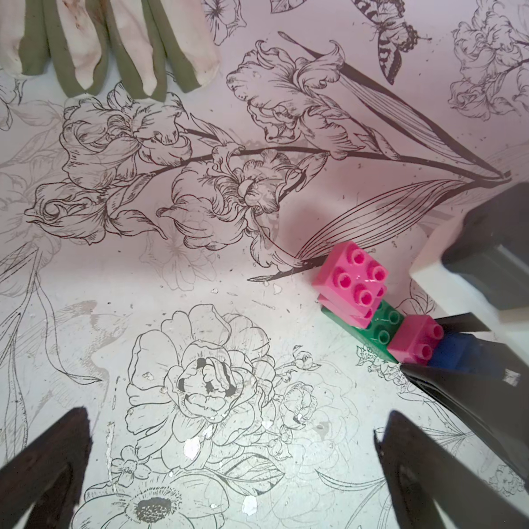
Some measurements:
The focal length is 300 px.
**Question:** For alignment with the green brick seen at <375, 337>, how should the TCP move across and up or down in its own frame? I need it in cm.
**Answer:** right by 10.0 centimeters, down by 5.5 centimeters

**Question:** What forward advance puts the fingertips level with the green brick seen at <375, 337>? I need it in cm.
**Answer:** around 10.5 centimeters

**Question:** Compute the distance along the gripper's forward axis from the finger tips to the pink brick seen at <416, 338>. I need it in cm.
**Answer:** around 9.2 centimeters

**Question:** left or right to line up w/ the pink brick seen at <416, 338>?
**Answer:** right

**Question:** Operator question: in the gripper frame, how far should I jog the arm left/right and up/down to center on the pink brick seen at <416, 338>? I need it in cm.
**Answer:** right by 12.0 centimeters, down by 4.6 centimeters

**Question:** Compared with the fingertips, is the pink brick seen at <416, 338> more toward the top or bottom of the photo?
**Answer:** top

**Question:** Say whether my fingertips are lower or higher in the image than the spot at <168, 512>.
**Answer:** higher

